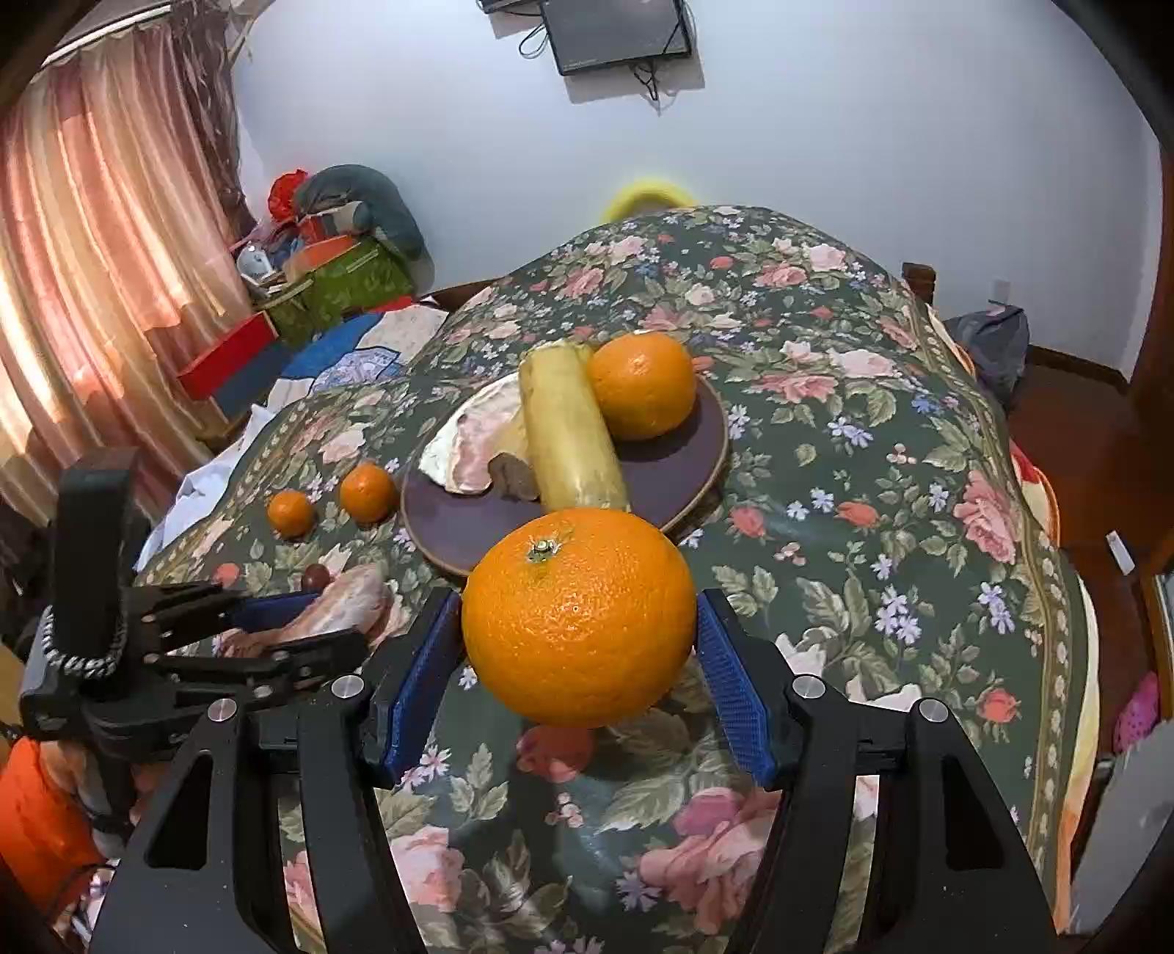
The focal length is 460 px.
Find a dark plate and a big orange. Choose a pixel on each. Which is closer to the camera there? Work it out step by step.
Dark plate: at (674, 468), depth ≈ 23.1 cm
Big orange: at (580, 610), depth ≈ 9.5 cm
Comparison: 9.5 < 23.1
Answer: big orange
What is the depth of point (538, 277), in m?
0.615
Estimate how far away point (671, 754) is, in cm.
13.6
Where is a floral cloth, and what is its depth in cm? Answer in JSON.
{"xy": [870, 534], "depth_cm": 18.6}
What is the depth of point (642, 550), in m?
0.106
